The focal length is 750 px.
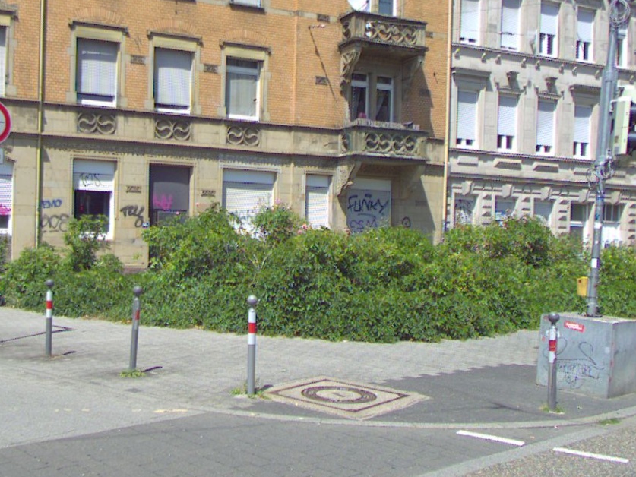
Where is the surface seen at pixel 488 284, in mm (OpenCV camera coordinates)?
(2990, 794, 14307)

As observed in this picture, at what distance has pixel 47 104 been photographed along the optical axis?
1972 cm

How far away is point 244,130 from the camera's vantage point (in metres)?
23.0

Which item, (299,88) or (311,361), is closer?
(311,361)

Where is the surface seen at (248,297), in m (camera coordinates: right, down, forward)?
(-1.09, 0.87, 11.57)

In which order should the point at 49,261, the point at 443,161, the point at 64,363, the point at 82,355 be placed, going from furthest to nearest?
the point at 443,161
the point at 49,261
the point at 82,355
the point at 64,363

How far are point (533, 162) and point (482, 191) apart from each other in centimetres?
262

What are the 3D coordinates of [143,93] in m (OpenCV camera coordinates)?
(-5.02, -4.04, 21.19)

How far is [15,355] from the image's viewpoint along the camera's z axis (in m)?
8.68

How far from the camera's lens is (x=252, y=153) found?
23.1m

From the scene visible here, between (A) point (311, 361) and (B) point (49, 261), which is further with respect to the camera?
(B) point (49, 261)

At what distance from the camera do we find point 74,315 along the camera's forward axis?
12.8 meters

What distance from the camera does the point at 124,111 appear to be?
2085cm

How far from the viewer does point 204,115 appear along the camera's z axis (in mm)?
22169

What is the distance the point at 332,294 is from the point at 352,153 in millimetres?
12725

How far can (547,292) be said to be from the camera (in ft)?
50.9

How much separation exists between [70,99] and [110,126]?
1350 millimetres

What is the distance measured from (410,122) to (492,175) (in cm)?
460

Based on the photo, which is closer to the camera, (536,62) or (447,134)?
(447,134)

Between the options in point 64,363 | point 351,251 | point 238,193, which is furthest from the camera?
point 238,193

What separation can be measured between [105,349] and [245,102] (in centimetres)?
1493

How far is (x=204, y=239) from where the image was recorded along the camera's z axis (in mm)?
13339

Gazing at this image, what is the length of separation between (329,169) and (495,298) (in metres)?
11.6
